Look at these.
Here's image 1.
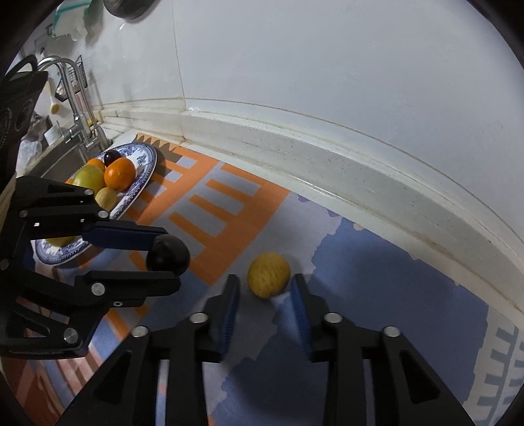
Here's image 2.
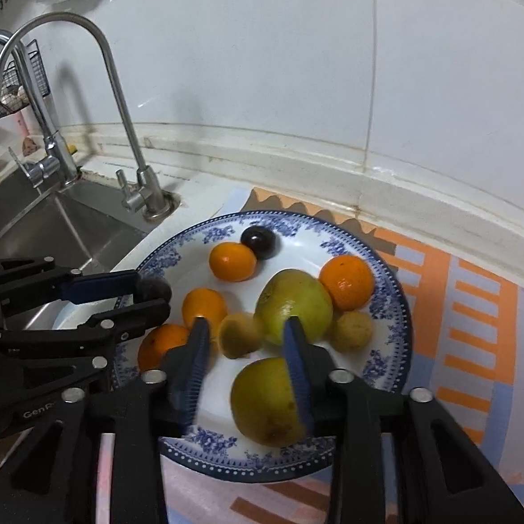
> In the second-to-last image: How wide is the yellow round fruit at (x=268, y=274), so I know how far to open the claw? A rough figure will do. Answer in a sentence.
Side to side, the width of the yellow round fruit at (x=268, y=274) is about 25 mm.
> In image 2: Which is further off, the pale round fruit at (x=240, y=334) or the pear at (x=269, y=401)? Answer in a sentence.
Measured from the camera, the farther of the pale round fruit at (x=240, y=334) and the pear at (x=269, y=401) is the pale round fruit.
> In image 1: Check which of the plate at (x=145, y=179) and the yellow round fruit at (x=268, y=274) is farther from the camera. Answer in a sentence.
Seen from the camera, of the plate at (x=145, y=179) and the yellow round fruit at (x=268, y=274) the further one is the plate.
